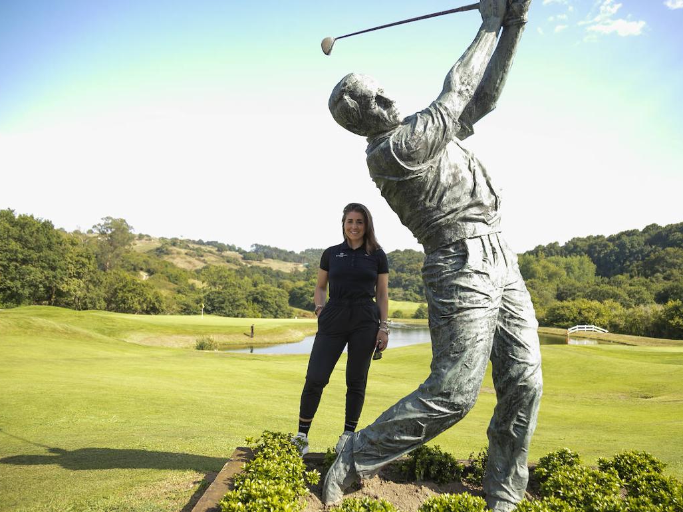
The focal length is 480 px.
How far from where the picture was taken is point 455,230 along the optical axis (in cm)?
300

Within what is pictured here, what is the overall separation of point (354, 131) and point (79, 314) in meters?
32.2

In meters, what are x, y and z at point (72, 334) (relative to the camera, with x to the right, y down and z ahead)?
(-12.25, 3.60, 22.65)

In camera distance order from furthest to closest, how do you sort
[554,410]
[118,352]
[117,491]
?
1. [118,352]
2. [554,410]
3. [117,491]

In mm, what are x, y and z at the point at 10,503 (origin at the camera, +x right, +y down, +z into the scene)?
(-2336, 1755, 3530)

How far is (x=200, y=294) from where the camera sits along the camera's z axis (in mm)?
65679

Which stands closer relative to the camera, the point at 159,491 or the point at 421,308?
the point at 159,491

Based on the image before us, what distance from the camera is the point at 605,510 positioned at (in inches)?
112

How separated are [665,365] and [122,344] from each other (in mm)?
22746

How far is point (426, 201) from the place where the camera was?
2992mm

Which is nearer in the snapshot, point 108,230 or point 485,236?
point 485,236

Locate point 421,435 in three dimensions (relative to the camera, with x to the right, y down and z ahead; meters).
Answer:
(0.49, 1.09, 2.92)

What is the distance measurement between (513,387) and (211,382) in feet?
37.8

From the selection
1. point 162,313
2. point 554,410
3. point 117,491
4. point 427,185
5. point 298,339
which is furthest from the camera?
point 162,313

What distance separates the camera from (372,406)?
1052cm

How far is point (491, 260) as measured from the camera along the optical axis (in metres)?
2.99

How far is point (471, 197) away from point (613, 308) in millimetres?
45632

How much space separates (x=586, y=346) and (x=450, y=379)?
23.6 metres

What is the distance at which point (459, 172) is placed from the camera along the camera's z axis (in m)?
3.03

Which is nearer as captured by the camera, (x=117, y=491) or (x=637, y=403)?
(x=117, y=491)

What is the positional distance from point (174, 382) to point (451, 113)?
11.7m

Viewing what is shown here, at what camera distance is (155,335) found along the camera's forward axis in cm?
3113

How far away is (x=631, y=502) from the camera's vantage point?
2847 mm
